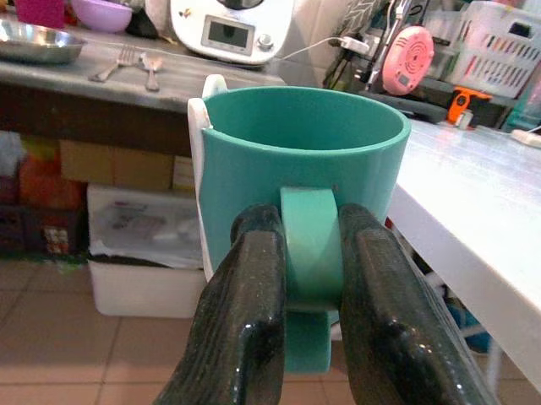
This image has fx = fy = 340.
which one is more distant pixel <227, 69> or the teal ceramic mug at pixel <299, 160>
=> pixel <227, 69>
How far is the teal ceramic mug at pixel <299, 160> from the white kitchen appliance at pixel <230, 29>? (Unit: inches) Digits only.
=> 32.8
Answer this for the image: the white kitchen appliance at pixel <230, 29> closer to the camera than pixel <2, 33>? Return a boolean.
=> False
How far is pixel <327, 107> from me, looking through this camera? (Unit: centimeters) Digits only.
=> 15.4
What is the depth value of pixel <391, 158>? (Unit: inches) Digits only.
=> 4.0
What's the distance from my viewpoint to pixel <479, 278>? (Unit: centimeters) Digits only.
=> 26.6
